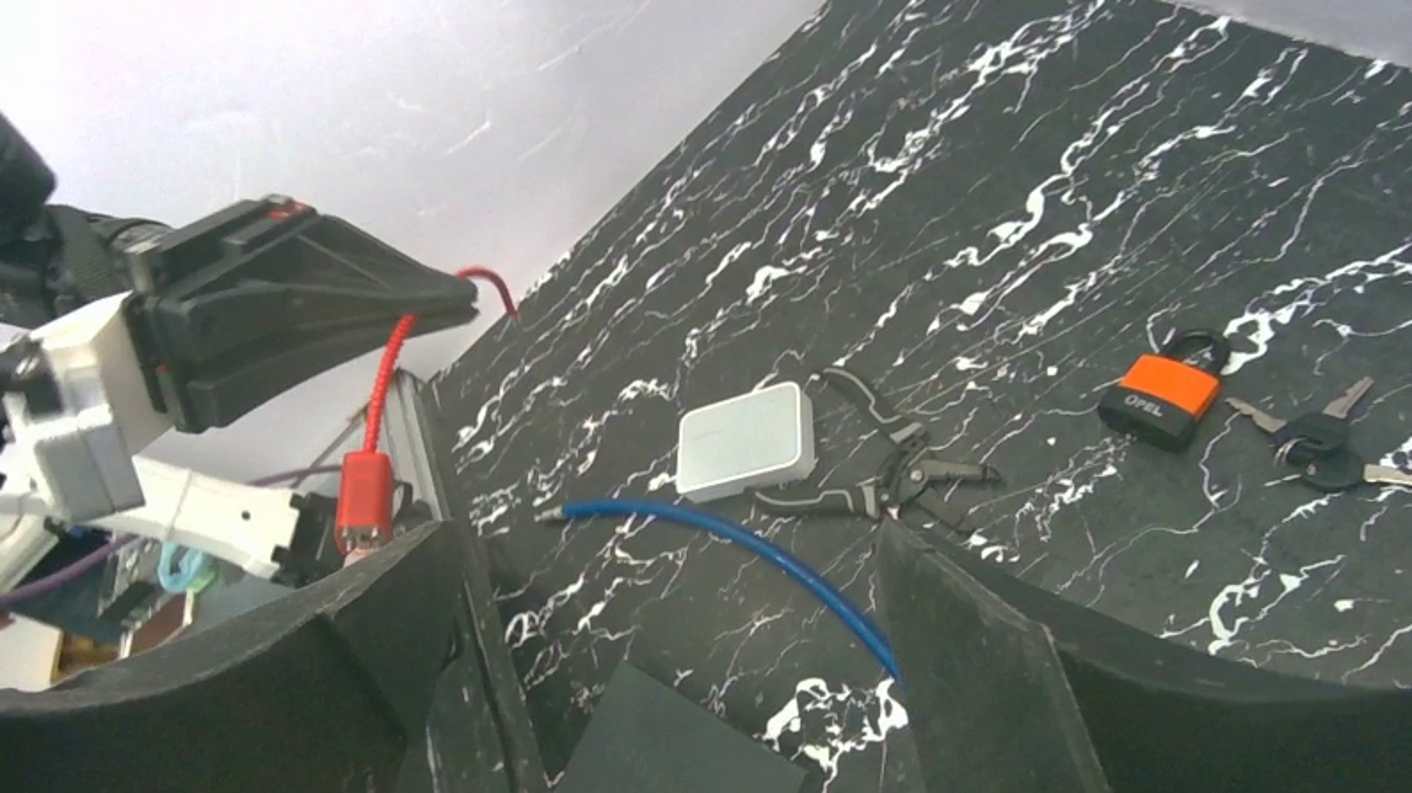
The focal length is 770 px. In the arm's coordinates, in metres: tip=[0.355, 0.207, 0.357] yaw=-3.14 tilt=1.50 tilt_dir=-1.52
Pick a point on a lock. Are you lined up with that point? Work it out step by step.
Lock: at (1151, 408)
Spot straight below the gripper: (1018, 791)
Error right in the picture ≈ 0.119 m
Error up in the picture ≈ 0.173 m
Picture right, in the arm's axes = (cos(yaw), sin(yaw)) = (cos(-3.14), sin(-3.14)) = (-1.000, -0.002)
Picture up, in the arm's axes = (-sin(yaw), cos(yaw)) = (0.002, -1.000)
Move = error right × picture right + error up × picture up = 0.119 × (-1.000, -0.002) + 0.173 × (0.002, -1.000) = (-0.119, -0.173) m
Target = tip + move = (0.355, 0.207) + (-0.119, -0.173) = (0.236, 0.034) m
Distance to move = √((-0.119)² + (-0.173)²) = 0.210 m
Lined up (within 0.02 m)? 0.210 ≥ 0.02, so no
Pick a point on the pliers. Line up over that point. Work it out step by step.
Pliers: at (914, 470)
Spot straight below the gripper: (1018, 791)
Error right in the picture ≈ -0.014 m
Error up in the picture ≈ 0.188 m
Picture right, in the arm's axes = (cos(yaw), sin(yaw)) = (cos(-3.14), sin(-3.14)) = (-1.000, -0.002)
Picture up, in the arm's axes = (-sin(yaw), cos(yaw)) = (0.002, -1.000)
Move = error right × picture right + error up × picture up = -0.014 × (-1.000, -0.002) + 0.188 × (0.002, -1.000) = (0.014, -0.188) m
Target = tip + move = (0.355, 0.207) + (0.014, -0.188) = (0.369, 0.019) m
Distance to move = √(0.014² + (-0.188)²) = 0.189 m
Lined up before moving (within 0.02 m)? 0.189 ≥ 0.02, so no
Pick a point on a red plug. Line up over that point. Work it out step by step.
Red plug: at (365, 493)
Spot straight below the gripper: (1018, 791)
Error right in the picture ≈ -0.157 m
Error up in the picture ≈ 0.078 m
Picture right, in the arm's axes = (cos(yaw), sin(yaw)) = (cos(-3.14), sin(-3.14)) = (-1.000, -0.002)
Picture up, in the arm's axes = (-sin(yaw), cos(yaw)) = (0.002, -1.000)
Move = error right × picture right + error up × picture up = -0.157 × (-1.000, -0.002) + 0.078 × (0.002, -1.000) = (0.157, -0.078) m
Target = tip + move = (0.355, 0.207) + (0.157, -0.078) = (0.512, 0.129) m
Distance to move = √(0.157² + (-0.078)²) = 0.175 m
Lined up before moving (within 0.02 m)? 0.175 ≥ 0.02, so no
